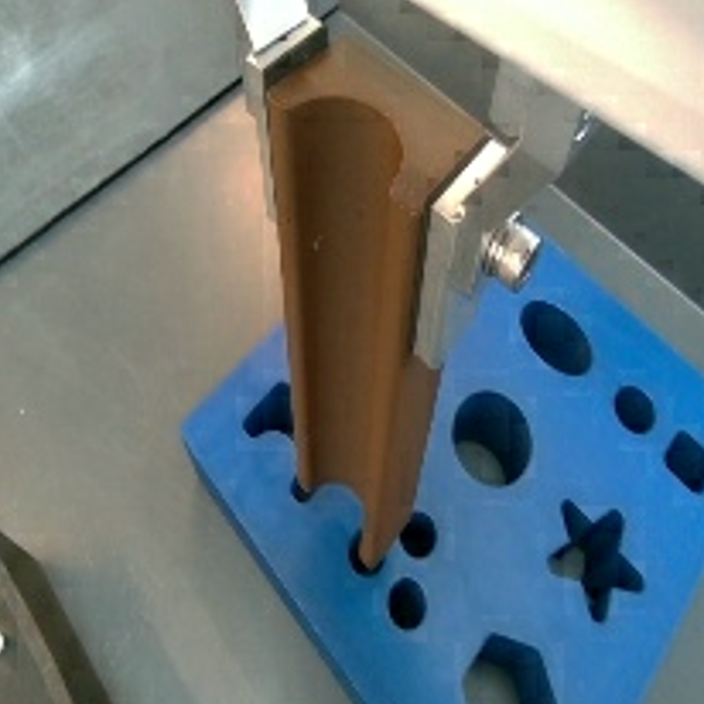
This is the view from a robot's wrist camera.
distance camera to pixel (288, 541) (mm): 257
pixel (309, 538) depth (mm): 258
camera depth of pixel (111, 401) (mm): 340
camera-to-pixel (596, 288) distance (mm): 325
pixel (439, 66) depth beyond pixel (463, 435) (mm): 142
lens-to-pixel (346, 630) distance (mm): 241
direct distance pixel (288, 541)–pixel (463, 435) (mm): 120
